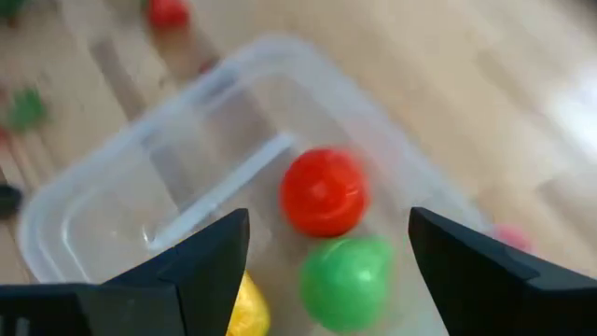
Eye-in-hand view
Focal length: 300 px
If some code reports x(the yellow ribbed toy fruit located at (x=249, y=320)) > x(the green fruit located at (x=349, y=266)) for this photo, which way across the image, right or left, does its x-axis run? Return JSON. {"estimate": "left"}
If a spotlight sweeping sideways lit the yellow ribbed toy fruit located at (x=249, y=320) first and then the green fruit located at (x=349, y=266), which way was it moving, left or right? Return JSON. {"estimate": "right"}
